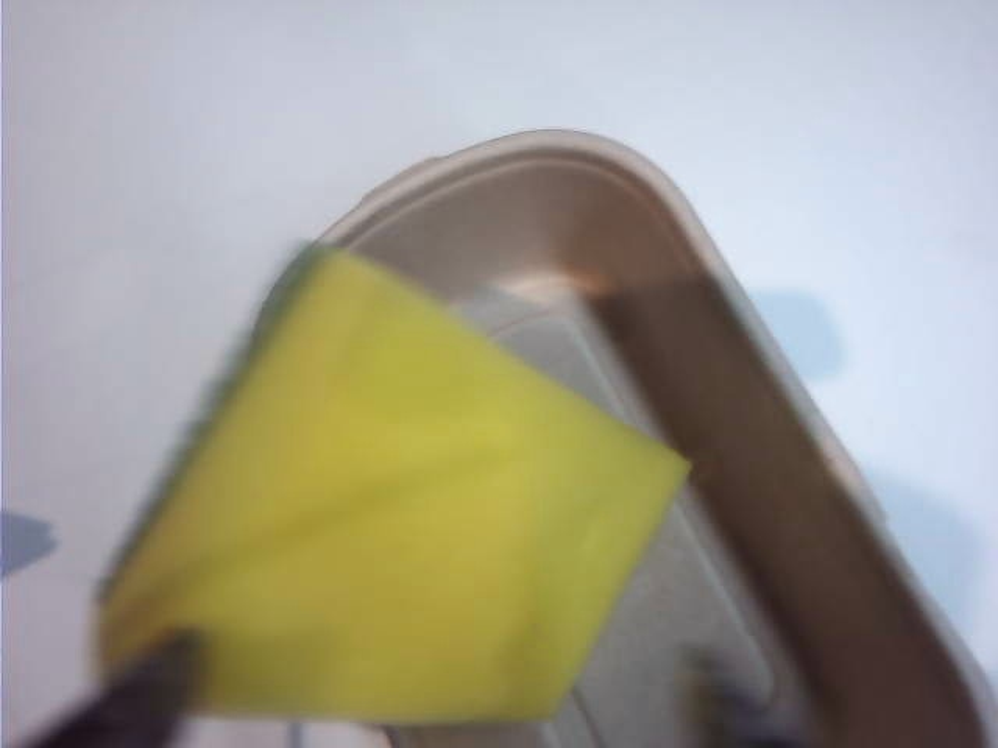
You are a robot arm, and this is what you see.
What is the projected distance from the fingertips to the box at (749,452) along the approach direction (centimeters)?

~7.5 centimeters

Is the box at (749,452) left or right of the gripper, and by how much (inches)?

right 2.6 inches

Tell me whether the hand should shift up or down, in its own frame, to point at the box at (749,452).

down

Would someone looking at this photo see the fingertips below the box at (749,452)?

yes

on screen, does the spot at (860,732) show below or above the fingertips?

below

